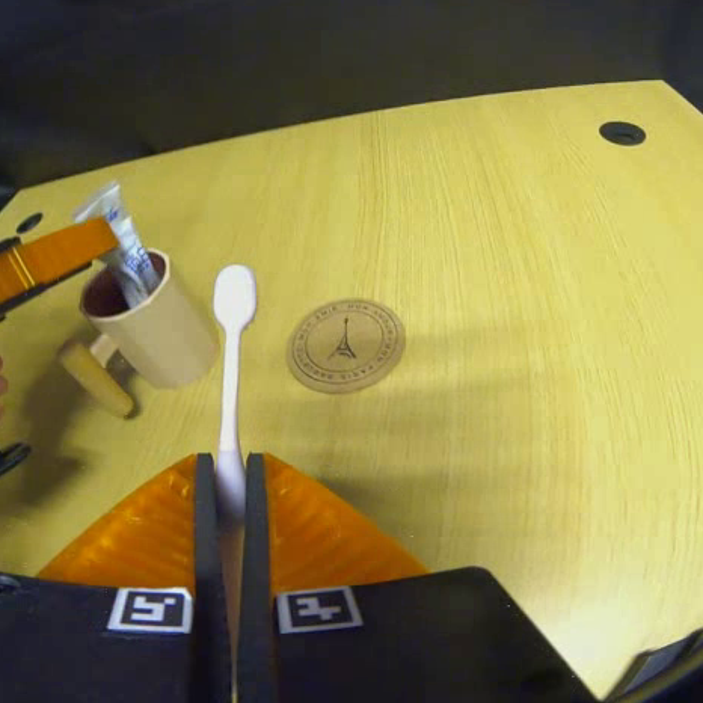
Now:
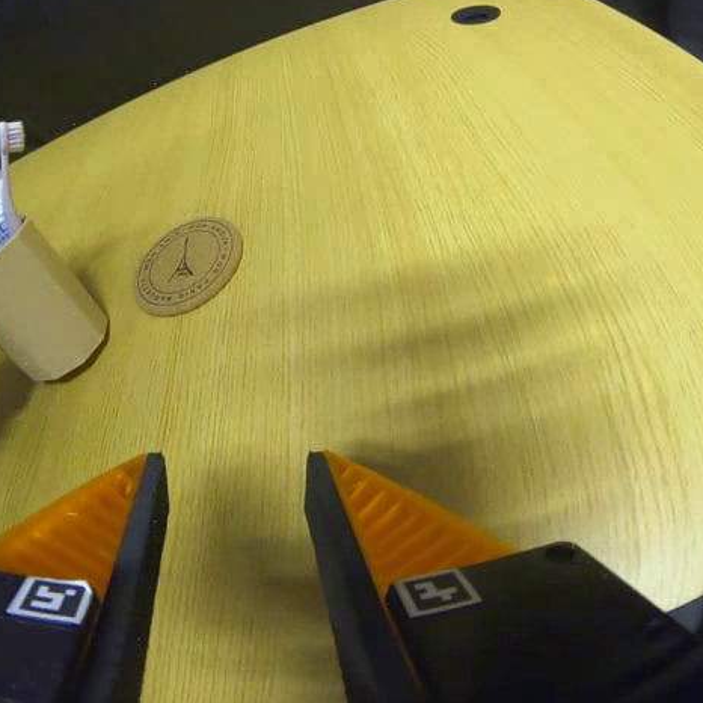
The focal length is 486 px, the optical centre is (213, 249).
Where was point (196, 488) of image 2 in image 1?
hidden
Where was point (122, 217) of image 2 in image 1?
[264, 265]
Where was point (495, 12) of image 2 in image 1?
[640, 134]
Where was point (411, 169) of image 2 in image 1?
[564, 293]
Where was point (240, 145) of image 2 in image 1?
[398, 222]
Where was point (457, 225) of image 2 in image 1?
[598, 358]
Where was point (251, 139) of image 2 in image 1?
[409, 218]
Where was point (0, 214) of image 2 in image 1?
moved
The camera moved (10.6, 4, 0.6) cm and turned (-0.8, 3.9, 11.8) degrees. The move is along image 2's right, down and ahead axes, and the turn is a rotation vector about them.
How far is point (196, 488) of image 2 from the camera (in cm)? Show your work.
In image 1: hidden, so can't triangulate
Depth by eye ≈ 21.3 cm
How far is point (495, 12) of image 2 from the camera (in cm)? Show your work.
In image 1: (640, 134)
Lens distortion: too large to triangulate
Depth by eye ≈ 37.1 cm
